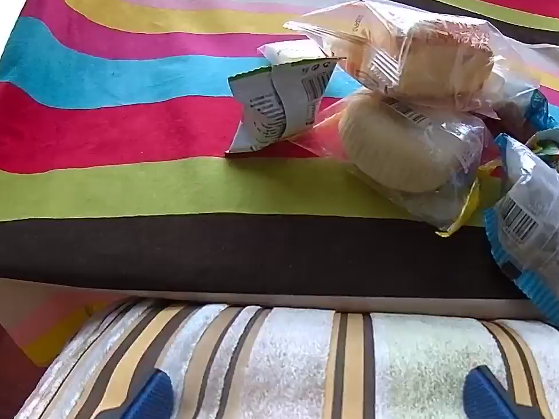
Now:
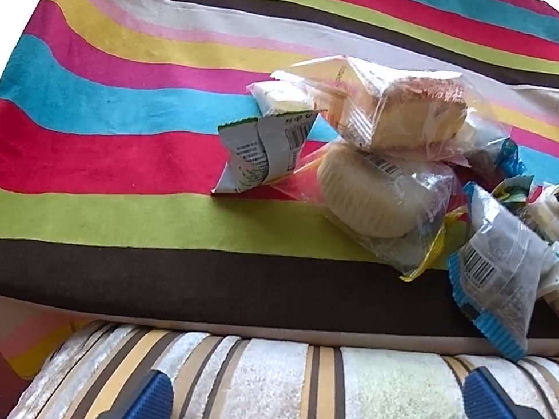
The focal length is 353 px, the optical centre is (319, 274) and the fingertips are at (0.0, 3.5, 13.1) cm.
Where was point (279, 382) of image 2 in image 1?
[301, 356]
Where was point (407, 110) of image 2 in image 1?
[433, 53]
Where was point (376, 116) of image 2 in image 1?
[402, 57]
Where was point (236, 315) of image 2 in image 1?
[257, 282]
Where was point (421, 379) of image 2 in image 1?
[459, 347]
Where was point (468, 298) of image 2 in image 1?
[509, 255]
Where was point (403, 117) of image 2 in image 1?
[430, 61]
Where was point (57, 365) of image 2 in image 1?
[71, 350]
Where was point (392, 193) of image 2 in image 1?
[422, 143]
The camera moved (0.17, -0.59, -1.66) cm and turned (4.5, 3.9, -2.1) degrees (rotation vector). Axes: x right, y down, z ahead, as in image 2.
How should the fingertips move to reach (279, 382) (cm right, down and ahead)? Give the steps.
Same point in image 1: (301, 356)
Lens distortion: small
Without the rotation = (301, 356) rotated by (-4.5, -3.9, 2.1) degrees = (273, 385)
Disparity in x = 273 - 279 = -6 px, too small to triangulate
Depth by eye: about 13.4 cm
Right of the camera = (x - centre x) * depth / focal length = (279 - 319) * 13.4 / 353 = -1.5 cm
Down from the camera = (y - centre y) * depth / focal length = (382 - 274) * 13.4 / 353 = 4.1 cm
Offset = (right, down, depth) - fingertips = (-1.5, 4.1, 13.4) - (0.0, 3.5, 13.1) = (-1.5, 0.6, 0.3) cm
Is that point where the fingertips would close? yes
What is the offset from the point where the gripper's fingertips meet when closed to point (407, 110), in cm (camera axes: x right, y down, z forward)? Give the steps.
Same point in image 1: (433, 53)
Lens distortion: too large to triangulate
Depth by eye: about 16.1 cm
Right of the camera: about 4.4 cm
Down from the camera: about -8.3 cm
Offset = (right, down, depth) - fingertips = (4.4, -8.3, 16.1) - (0.0, 3.5, 13.1) = (4.4, -11.8, 3.0) cm
Is that point where the fingertips would close? no
